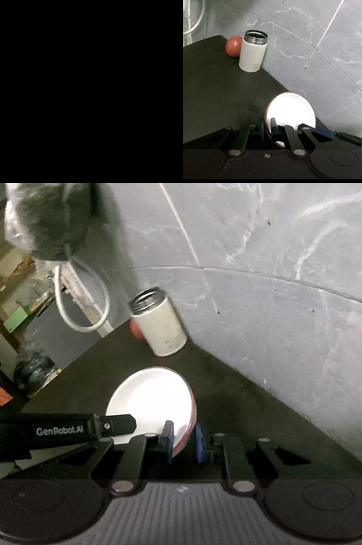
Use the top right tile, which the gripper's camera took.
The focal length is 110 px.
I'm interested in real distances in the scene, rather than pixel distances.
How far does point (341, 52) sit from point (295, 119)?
0.16m

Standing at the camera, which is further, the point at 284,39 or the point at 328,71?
the point at 284,39

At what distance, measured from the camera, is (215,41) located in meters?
0.37

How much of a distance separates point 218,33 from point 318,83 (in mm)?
465

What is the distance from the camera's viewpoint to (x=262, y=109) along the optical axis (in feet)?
0.82

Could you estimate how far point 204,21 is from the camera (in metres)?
0.46

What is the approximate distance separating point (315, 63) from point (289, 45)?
2.92 inches

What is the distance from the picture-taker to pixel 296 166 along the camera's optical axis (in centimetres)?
4.5

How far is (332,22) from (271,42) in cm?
16.5

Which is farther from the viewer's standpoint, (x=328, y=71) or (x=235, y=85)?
(x=235, y=85)

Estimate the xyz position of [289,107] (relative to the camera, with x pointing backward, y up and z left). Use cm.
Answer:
(-17.5, -2.9, -2.8)

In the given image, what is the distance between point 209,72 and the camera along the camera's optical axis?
268 millimetres

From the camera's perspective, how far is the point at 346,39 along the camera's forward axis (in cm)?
15.7

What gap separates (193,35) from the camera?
18.80 inches

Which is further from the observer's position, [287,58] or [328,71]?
[287,58]

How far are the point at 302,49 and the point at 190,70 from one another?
30.4cm

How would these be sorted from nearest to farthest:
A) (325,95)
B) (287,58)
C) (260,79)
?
1. (325,95)
2. (287,58)
3. (260,79)

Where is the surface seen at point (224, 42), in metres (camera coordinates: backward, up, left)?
(-0.375, 0.188, 0.187)

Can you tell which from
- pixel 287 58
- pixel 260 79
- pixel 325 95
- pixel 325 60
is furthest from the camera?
pixel 260 79

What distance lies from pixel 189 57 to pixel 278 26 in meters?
0.29

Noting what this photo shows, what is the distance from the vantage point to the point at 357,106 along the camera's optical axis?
7.72 inches

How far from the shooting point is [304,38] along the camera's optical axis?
216 millimetres

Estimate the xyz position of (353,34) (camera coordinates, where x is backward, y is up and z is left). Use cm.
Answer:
(-14.3, 10.3, -15.0)
